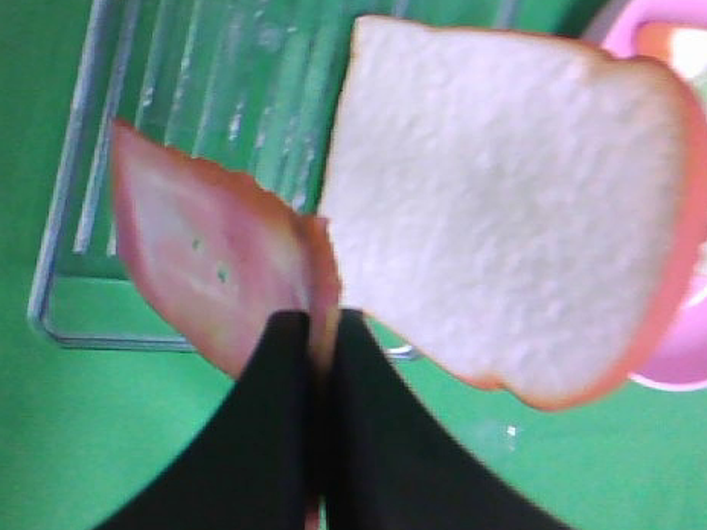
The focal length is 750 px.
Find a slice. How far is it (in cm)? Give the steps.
Location: (518, 180)
Endpoints: (476, 385), (551, 38)
Apparent size = sqrt((551 - 476)^2 + (385 - 38)^2) = 355 px
True size ≈ 10.1 cm
Distance = focal length * true size / apparent size = 750 * 10.1 / 355 = 21.3 cm
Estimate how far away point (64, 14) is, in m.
0.243
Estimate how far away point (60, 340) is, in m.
0.262
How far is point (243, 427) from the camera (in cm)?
8.3
